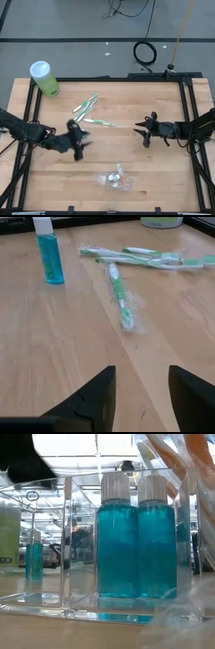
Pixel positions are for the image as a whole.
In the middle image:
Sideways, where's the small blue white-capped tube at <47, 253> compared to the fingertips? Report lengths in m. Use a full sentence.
Measured left/right from the fingertips, the small blue white-capped tube at <47, 253> sits 0.114 m to the left.
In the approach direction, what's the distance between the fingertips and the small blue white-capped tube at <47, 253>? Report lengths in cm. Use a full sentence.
Along the gripper's pointing direction, the small blue white-capped tube at <47, 253> lies ahead of the fingertips by 22.3 cm.
